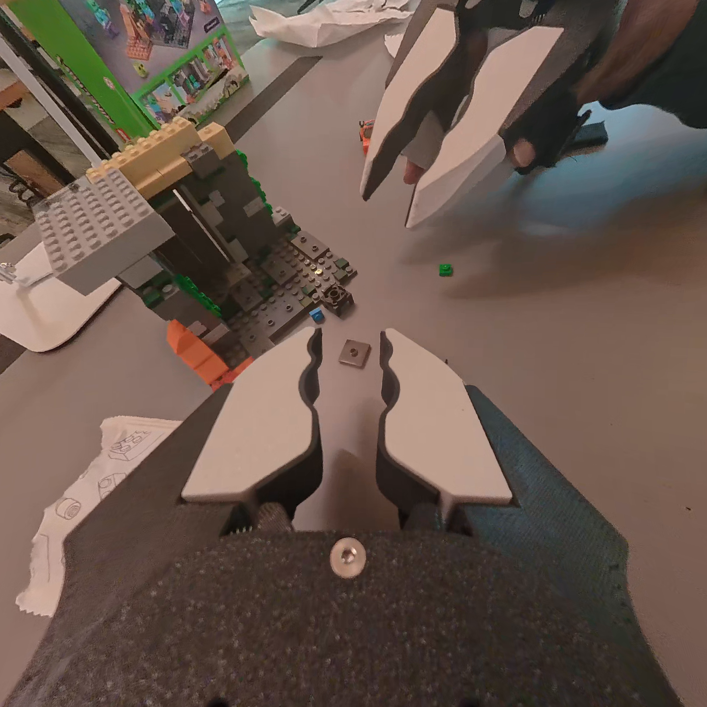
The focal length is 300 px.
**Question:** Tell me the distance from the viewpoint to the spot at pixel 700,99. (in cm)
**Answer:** 16.2 centimeters

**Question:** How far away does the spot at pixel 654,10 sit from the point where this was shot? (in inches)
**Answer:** 5.3 inches

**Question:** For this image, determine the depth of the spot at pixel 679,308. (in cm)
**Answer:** 16.0 centimeters

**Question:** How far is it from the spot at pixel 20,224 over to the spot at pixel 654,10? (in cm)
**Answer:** 310.5 centimeters

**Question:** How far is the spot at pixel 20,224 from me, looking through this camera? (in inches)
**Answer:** 78.6 inches

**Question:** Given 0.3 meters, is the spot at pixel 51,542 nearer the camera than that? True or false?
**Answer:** True

